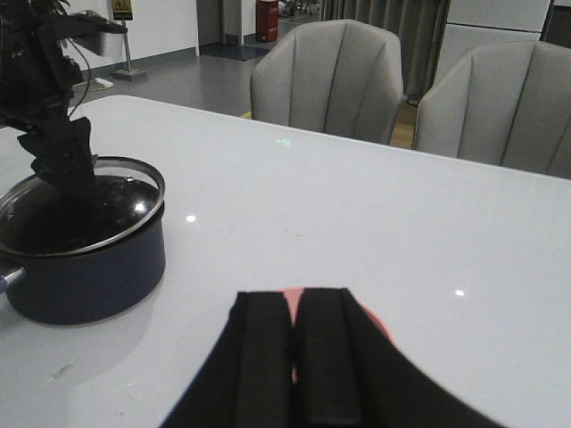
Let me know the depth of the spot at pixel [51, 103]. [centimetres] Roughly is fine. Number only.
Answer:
35
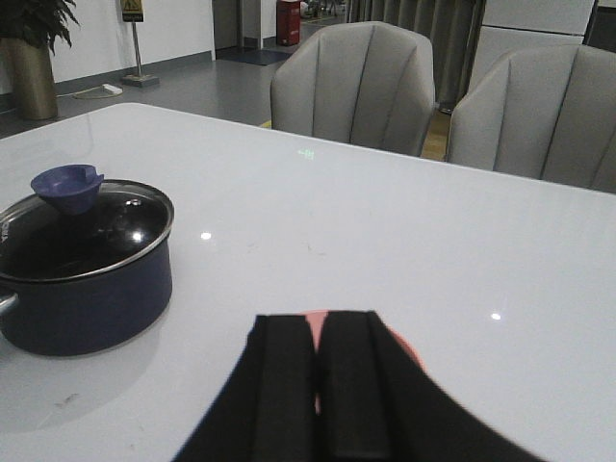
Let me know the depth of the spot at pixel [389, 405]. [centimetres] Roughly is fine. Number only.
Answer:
7
